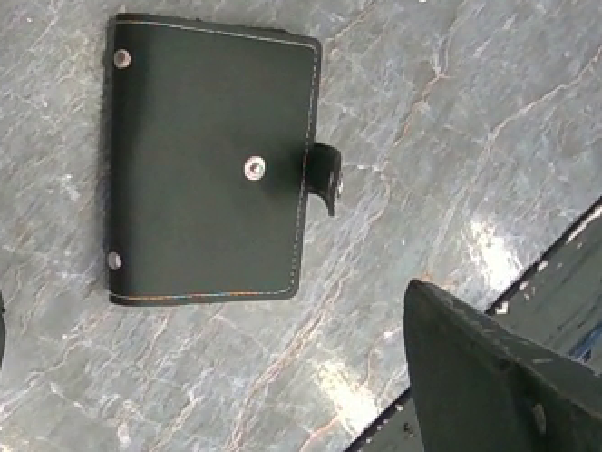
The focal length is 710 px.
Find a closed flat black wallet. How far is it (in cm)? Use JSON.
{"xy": [216, 158], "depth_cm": 26.7}
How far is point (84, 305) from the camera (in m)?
0.27
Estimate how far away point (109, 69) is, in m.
0.26
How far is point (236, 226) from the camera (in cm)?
27.4
